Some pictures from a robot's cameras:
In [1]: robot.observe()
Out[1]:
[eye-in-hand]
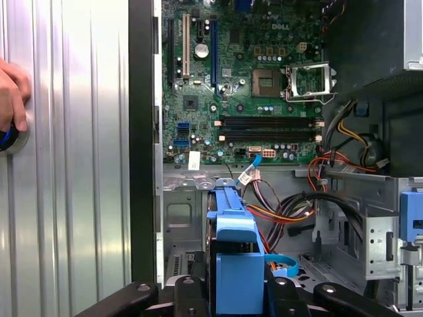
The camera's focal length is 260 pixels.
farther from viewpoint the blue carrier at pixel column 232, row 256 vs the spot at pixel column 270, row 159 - the spot at pixel column 270, row 159
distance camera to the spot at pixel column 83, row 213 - 38 centimeters
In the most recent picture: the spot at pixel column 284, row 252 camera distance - 41 centimeters
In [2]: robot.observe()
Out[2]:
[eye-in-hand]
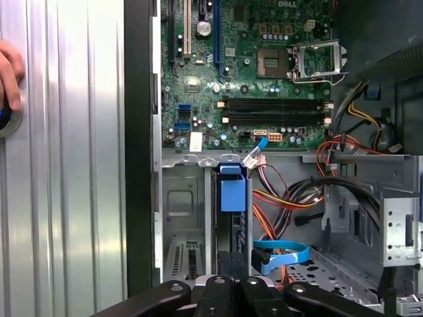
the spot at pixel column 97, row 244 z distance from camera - 37 centimeters
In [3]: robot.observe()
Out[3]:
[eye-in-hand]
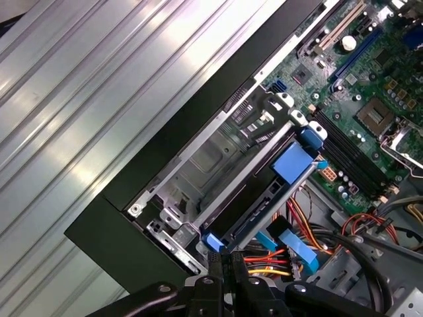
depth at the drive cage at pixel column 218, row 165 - 35 centimeters
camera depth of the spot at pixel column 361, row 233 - 33 centimeters
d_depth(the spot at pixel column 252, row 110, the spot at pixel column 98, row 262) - 8 centimeters
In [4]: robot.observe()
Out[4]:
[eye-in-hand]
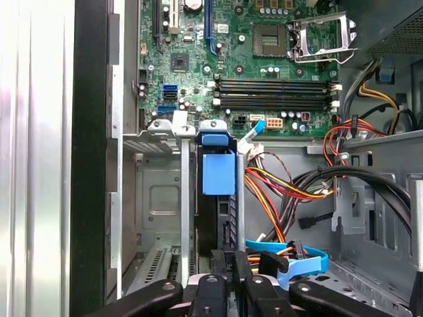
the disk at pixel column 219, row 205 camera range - 17 centimeters
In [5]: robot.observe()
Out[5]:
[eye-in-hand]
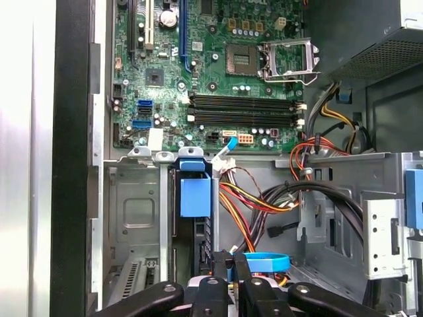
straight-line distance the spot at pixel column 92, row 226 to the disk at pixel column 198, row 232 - 7 centimeters
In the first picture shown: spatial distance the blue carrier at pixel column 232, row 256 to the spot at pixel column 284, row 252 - 33 centimeters
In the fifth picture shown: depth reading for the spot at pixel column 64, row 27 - 15 centimeters
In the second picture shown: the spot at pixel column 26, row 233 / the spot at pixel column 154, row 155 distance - 28 centimeters
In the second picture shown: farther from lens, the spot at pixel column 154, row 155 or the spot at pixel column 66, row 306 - the spot at pixel column 66, row 306
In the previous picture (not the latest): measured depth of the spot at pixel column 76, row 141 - 15 centimeters
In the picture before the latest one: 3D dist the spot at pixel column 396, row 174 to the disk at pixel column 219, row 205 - 17 centimeters
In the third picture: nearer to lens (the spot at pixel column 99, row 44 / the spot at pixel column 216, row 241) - the spot at pixel column 216, row 241
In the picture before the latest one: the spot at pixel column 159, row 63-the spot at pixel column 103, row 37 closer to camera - the spot at pixel column 103, row 37
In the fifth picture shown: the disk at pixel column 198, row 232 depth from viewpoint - 19 centimeters
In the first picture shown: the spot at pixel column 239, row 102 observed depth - 38 centimeters
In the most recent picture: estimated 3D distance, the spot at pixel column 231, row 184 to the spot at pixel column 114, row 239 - 16 centimeters
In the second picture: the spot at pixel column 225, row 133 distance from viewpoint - 36 centimeters
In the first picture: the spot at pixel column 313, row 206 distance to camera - 36 centimeters
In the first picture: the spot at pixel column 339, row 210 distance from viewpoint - 36 centimeters
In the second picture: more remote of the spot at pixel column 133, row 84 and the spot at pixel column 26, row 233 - the spot at pixel column 26, row 233
